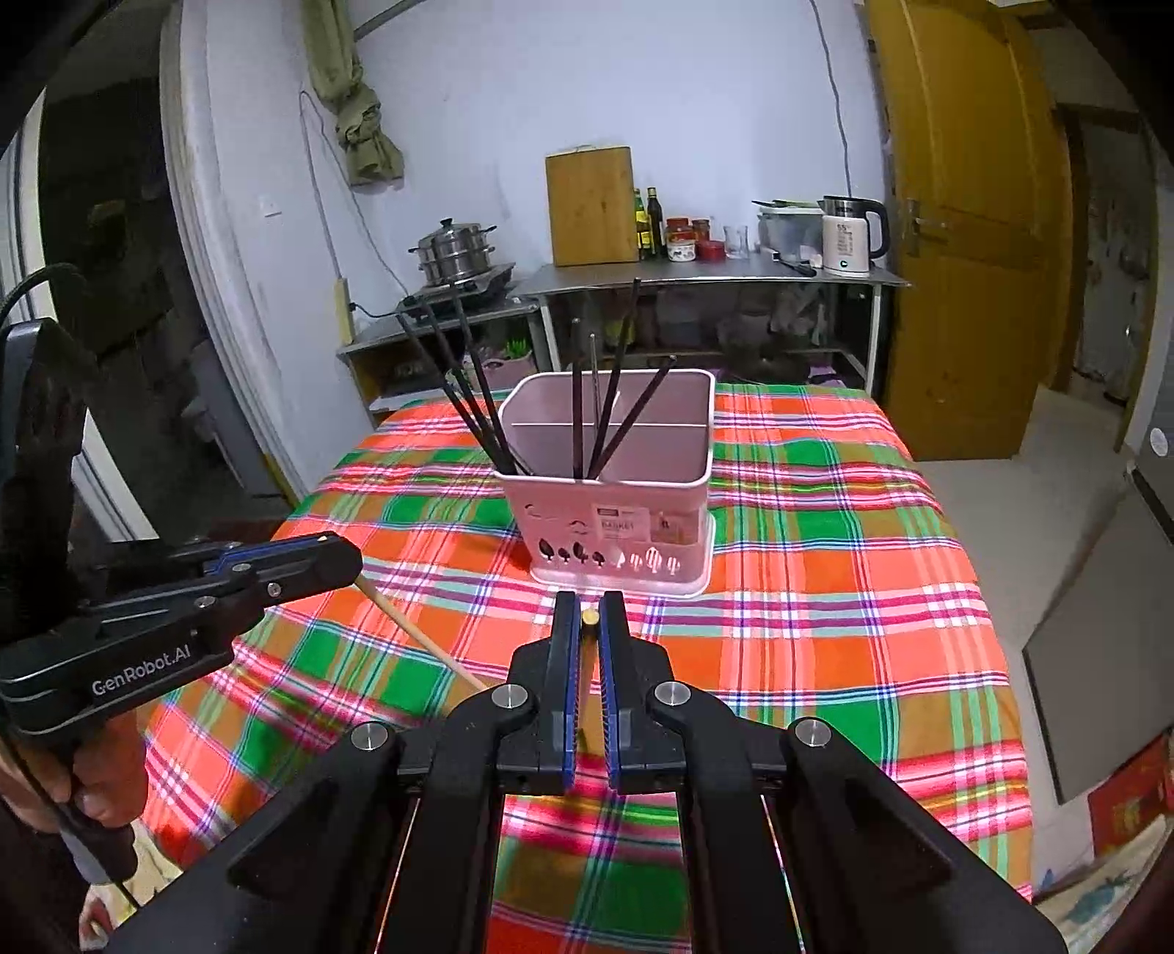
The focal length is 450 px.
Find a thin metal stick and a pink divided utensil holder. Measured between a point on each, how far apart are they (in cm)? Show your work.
Thin metal stick: pixel (596, 452), depth: about 27.4 cm
Pink divided utensil holder: pixel (637, 528), depth: about 29.9 cm
Offset in the image plane: about 5.5 cm
Depth offset = 29.9 - 27.4 = 2.5 cm
Distance = sqrt(offset in the image plane^2 + depth offset^2) = sqrt(5.5^2 + 2.5^2) = 6.0 cm
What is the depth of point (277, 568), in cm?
12.7
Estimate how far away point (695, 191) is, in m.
1.298
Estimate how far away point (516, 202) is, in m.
1.415
